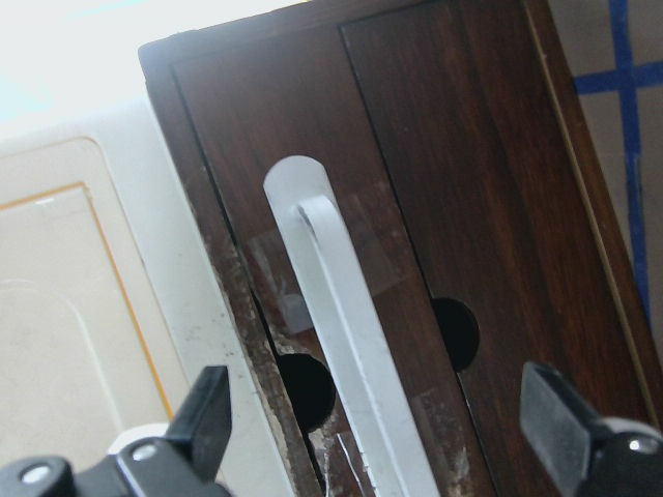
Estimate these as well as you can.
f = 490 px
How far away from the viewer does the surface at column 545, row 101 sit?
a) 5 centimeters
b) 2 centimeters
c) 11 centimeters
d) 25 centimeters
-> d
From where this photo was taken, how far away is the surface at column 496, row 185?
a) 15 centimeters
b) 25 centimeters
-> b
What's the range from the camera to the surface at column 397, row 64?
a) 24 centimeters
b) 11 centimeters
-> a
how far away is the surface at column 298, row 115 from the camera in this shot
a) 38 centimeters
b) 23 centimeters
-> b
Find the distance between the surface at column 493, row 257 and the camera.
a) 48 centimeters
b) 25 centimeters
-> b
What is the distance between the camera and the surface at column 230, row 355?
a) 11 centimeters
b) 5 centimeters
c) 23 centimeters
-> c
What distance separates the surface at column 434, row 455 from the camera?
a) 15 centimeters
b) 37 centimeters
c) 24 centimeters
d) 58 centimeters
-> c
